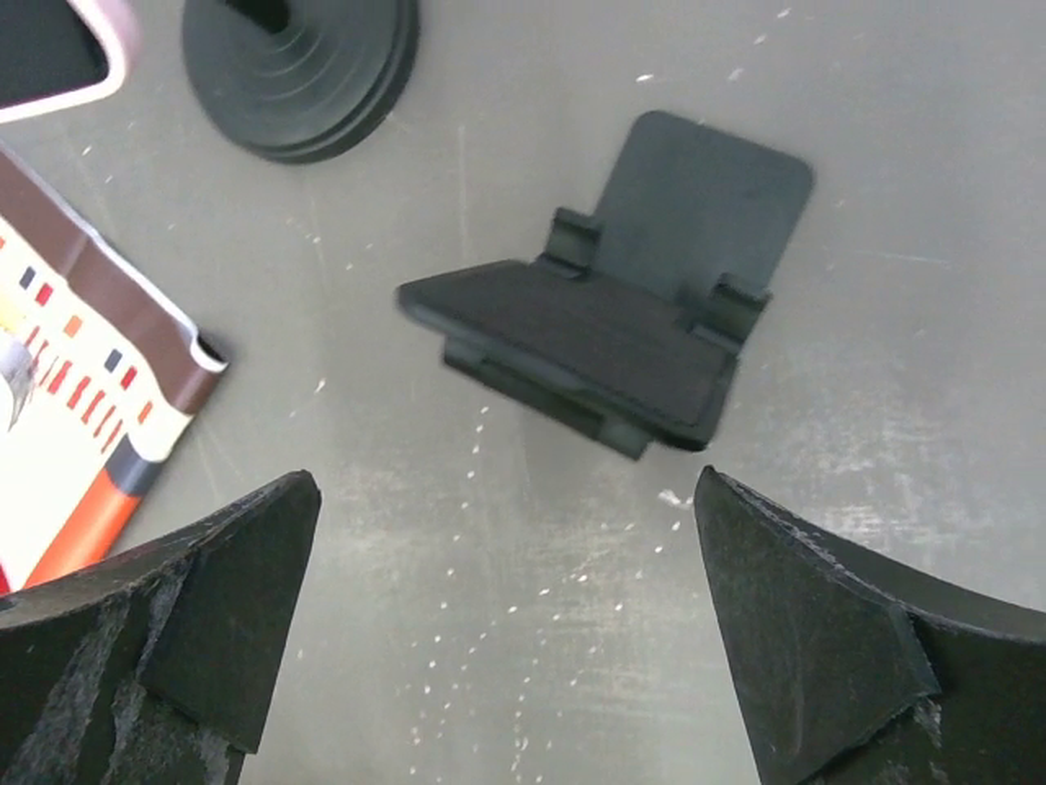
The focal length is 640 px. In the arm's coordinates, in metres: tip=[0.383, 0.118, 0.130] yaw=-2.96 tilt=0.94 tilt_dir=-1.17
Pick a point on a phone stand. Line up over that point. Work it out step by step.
Phone stand: pixel (296, 77)
Where the gripper would land: (589, 457)
Offset right in the image ≈ -0.120 m
Offset up in the image ≈ 0.159 m
Image right, in the arm's axes = (cos(yaw), sin(yaw)) = (cos(-2.96), sin(-2.96)) = (-0.984, -0.181)
Image up, in the arm's axes = (-sin(yaw), cos(yaw)) = (0.181, -0.984)
Move = offset right * image right + offset up * image up = -0.120 * (-0.984, -0.181) + 0.159 * (0.181, -0.984) = (0.147, -0.135) m
Goal = tip + move = (0.383, 0.118) + (0.147, -0.135) = (0.530, -0.017) m
Length of the move = sqrt(0.147^2 + (-0.135)^2) = 0.200 m
Lined up before moving (within 0.02 m)? 0.200 >= 0.02, so no
